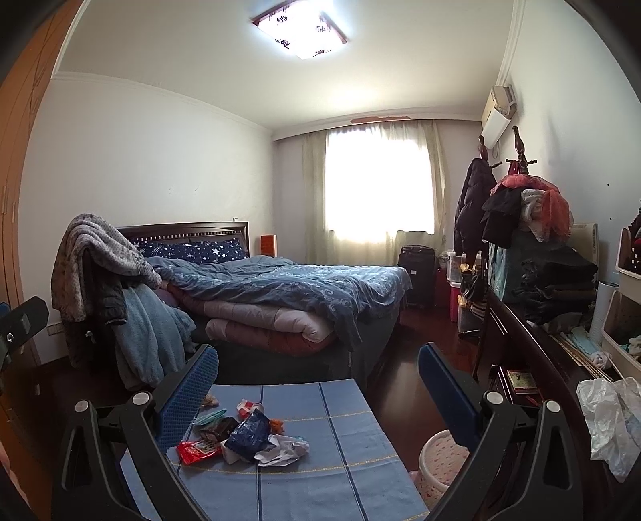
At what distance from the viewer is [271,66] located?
66.90 inches

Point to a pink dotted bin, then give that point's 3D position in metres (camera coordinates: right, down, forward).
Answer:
[441,461], at (0.374, 0.560, 0.507)

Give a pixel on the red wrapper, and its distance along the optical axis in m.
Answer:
(198, 451), 0.358 m

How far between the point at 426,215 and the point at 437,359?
10.521 ft

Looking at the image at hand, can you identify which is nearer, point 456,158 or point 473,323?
point 473,323

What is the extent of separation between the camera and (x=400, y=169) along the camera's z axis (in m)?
2.909

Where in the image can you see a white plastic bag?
(613, 421)

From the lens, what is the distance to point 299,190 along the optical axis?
3.595m

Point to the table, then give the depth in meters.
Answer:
[353, 461], 0.377 meters

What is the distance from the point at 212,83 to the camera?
184.2cm

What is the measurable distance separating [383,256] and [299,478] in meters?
3.088

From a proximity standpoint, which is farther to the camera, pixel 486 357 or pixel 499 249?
pixel 486 357

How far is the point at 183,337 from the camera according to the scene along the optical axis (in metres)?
0.867

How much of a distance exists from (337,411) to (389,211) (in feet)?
9.666

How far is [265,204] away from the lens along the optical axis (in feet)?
11.915

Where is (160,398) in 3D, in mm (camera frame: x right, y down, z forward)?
(-57, 45, 68)

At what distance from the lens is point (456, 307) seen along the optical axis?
2.269 meters

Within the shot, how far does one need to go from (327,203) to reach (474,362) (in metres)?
2.754

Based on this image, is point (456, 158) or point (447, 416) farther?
point (456, 158)

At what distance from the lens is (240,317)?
89.9 cm

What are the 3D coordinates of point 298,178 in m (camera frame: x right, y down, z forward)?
(-0.282, -1.492, 3.570)

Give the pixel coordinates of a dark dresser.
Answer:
[533, 361]
